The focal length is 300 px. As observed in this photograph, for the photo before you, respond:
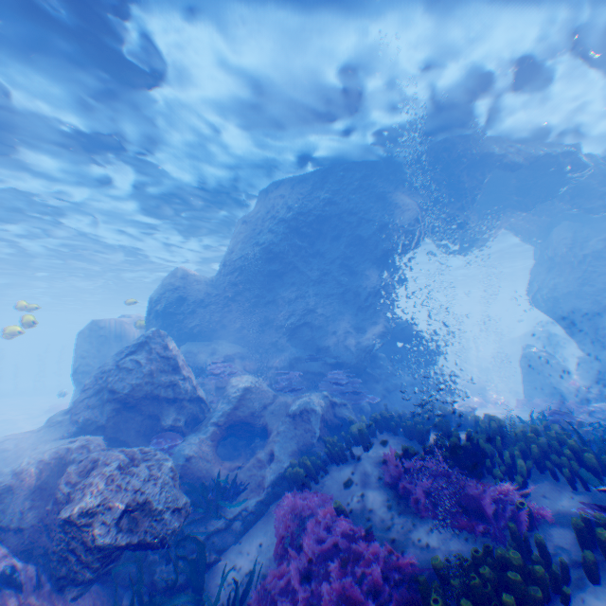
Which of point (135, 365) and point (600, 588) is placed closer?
point (600, 588)

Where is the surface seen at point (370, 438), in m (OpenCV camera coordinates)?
(1.89, 3.79, 8.45)

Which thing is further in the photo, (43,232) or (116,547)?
(43,232)

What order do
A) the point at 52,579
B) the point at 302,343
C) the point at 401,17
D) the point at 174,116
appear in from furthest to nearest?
the point at 302,343
the point at 174,116
the point at 401,17
the point at 52,579

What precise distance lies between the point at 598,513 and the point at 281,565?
469cm

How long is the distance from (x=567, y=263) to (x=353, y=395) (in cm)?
1528

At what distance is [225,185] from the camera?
51.3ft

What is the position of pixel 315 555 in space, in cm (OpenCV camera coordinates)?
(21, 416, 500)

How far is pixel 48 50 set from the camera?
27.3 ft

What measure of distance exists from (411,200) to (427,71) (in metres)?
5.34

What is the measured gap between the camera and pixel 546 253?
61.1 ft

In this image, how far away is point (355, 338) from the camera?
13.2 meters

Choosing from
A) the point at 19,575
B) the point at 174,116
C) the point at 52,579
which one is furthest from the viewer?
the point at 174,116

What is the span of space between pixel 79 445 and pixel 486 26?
1439 centimetres

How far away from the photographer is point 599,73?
400 inches

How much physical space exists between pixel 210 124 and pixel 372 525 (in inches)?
518

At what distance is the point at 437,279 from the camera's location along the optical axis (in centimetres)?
4450

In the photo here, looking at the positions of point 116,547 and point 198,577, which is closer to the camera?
point 116,547

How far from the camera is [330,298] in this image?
1452 cm

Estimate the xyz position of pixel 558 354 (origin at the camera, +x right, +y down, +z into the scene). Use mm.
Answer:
(28371, 5737, 33688)

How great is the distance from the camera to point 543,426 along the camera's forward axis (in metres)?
6.96

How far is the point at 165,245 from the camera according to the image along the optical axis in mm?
23812

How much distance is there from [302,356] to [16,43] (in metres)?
13.3
